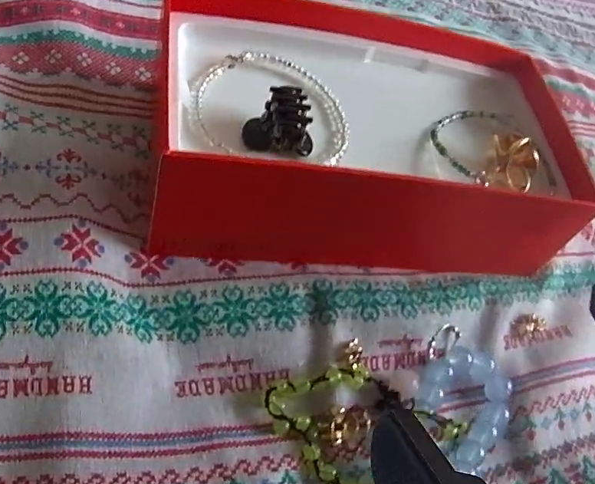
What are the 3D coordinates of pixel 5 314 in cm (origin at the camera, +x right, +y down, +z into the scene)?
(-9.5, 2.4, 16.5)

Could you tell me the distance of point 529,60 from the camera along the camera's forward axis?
262 millimetres

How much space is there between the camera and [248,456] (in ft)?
0.58

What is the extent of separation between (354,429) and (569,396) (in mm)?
113

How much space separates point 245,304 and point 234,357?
0.02 m

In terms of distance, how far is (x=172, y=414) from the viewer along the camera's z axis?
17.8cm

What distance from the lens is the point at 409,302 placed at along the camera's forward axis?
0.23 meters

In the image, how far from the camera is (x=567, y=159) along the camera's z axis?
0.24 m

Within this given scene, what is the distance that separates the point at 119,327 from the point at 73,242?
35mm

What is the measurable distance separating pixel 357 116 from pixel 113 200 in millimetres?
104

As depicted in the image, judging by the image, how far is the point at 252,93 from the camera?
8.47 inches

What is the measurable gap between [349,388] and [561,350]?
0.12 meters

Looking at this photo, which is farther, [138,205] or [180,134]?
[138,205]

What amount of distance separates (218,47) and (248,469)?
0.16 meters

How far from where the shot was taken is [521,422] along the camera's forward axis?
22.1cm

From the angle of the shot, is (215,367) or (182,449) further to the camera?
(215,367)

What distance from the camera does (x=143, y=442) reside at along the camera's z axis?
0.17 m

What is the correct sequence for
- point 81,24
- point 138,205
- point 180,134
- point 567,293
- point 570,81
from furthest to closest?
point 570,81 → point 567,293 → point 81,24 → point 138,205 → point 180,134

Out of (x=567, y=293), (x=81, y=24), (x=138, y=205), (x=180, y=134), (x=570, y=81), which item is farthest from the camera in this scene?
(x=570, y=81)

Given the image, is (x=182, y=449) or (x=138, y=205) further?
(x=138, y=205)

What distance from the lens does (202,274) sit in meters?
0.21

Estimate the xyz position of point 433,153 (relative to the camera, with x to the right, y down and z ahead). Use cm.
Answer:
(5.8, -3.7, 23.2)

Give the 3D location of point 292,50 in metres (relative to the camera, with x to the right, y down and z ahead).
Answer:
(0.000, -0.082, 0.232)
